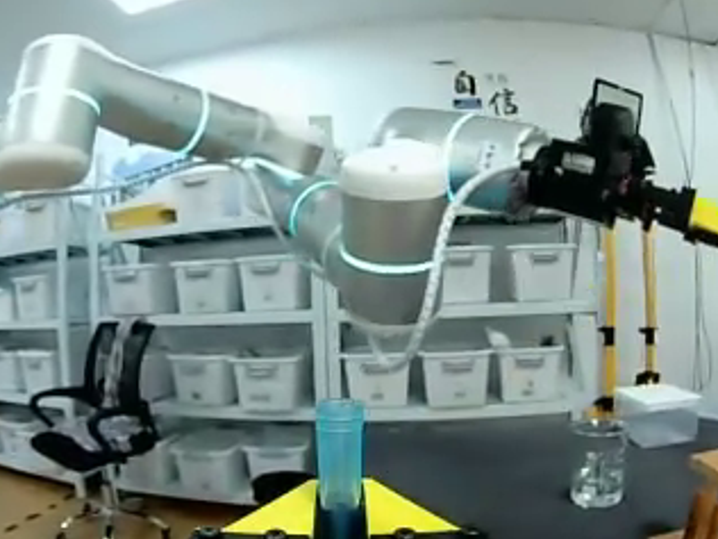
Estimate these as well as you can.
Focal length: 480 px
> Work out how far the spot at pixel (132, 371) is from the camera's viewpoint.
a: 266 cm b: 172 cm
b
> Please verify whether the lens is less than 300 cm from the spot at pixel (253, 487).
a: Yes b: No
a
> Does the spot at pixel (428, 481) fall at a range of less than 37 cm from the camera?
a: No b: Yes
a
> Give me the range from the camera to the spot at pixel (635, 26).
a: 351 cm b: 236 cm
b
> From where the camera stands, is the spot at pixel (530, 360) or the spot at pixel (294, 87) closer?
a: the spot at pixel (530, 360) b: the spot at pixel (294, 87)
a
